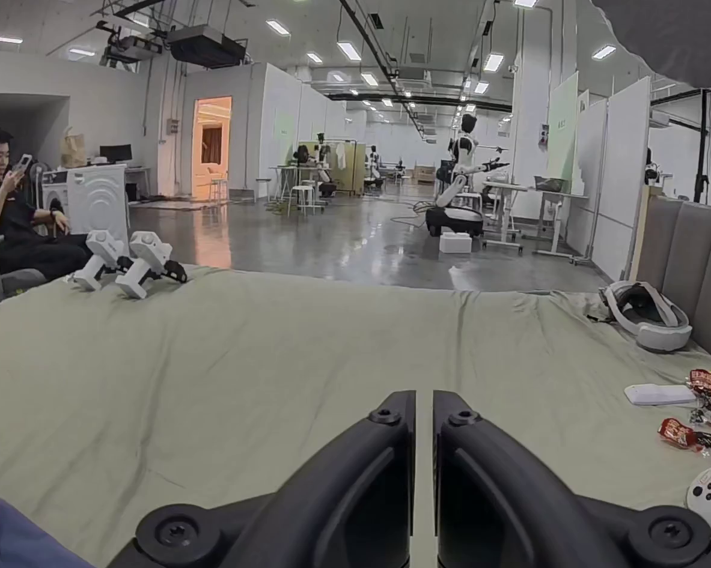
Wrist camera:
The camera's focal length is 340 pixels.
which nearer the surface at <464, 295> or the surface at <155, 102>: surface at <464, 295>
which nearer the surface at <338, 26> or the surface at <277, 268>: surface at <277, 268>
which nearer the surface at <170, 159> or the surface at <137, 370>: surface at <137, 370>
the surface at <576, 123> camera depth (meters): 2.89
